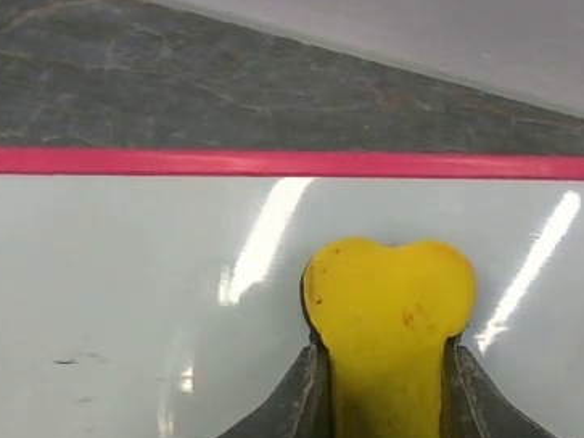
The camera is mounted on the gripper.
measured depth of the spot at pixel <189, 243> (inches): 6
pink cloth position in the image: Not visible
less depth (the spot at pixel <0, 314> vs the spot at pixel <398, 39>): spot at pixel <0, 314>
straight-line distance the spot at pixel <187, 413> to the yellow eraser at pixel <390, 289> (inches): 2
